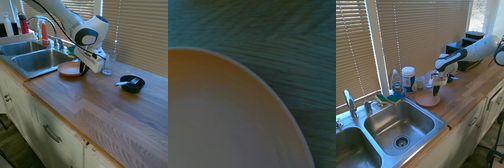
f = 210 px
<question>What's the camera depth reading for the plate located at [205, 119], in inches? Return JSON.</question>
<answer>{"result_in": 6.7}</answer>
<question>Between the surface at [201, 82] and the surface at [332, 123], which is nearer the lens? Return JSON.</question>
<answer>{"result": "surface at [332, 123]"}</answer>
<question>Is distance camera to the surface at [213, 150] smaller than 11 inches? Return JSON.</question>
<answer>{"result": true}</answer>
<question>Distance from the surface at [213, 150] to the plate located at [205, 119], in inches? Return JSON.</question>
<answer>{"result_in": 1.0}</answer>
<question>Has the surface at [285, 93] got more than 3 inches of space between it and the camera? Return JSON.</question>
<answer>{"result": true}</answer>
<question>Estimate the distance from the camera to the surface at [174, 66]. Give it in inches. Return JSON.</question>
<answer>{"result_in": 6.9}</answer>
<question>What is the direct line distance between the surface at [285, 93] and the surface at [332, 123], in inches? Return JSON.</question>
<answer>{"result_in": 1.5}</answer>
